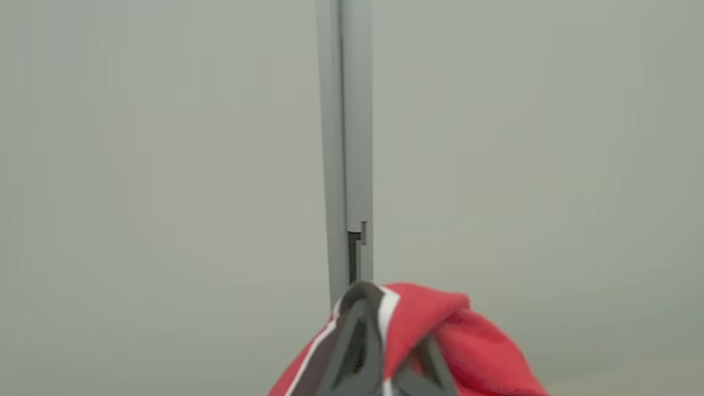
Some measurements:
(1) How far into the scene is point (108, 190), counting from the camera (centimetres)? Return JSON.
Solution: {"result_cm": 62.8}
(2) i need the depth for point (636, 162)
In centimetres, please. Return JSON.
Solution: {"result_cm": 78.9}
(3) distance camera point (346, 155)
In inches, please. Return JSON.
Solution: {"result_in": 27.1}
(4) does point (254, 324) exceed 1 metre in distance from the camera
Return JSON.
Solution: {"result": false}
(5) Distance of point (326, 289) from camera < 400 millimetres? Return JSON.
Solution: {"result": false}
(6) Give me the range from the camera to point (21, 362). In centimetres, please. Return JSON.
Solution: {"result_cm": 62.9}
